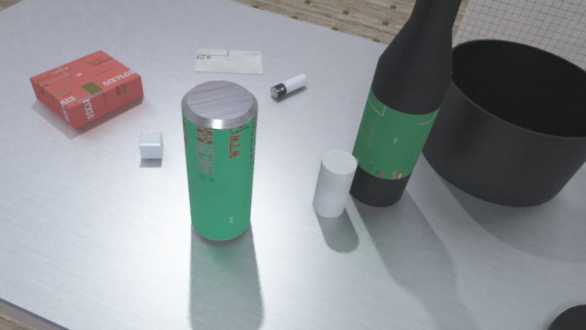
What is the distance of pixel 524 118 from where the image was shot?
54.5 centimetres

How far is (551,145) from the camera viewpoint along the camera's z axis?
0.390 metres

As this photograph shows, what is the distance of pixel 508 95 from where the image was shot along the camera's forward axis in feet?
1.781

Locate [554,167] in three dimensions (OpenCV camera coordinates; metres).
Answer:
(0.242, 0.002, 0.410)

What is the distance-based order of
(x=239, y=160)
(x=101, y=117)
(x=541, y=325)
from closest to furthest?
(x=239, y=160) < (x=541, y=325) < (x=101, y=117)

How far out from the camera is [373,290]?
0.366 metres

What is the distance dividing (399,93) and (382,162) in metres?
0.072

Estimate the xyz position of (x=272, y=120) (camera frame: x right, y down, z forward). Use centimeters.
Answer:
(-2.4, -5.1, 50.8)

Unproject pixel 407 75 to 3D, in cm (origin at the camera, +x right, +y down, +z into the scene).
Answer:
(8.6, -6.7, 33.3)

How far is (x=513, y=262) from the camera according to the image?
15.85 inches

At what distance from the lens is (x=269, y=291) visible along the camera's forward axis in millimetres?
356

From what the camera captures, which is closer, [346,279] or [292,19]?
[346,279]

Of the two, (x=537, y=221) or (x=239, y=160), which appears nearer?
(x=239, y=160)

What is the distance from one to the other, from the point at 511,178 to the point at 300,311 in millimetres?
241

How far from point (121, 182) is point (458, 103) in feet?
1.075

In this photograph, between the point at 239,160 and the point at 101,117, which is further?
the point at 101,117

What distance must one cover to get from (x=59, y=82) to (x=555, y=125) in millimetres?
555

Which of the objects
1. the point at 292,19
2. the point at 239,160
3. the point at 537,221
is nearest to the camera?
the point at 239,160

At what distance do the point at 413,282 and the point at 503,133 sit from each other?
0.156m

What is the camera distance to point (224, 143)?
301 mm

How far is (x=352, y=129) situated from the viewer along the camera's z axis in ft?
1.677

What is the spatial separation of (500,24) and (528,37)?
0.332 ft

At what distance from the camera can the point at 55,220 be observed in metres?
0.380
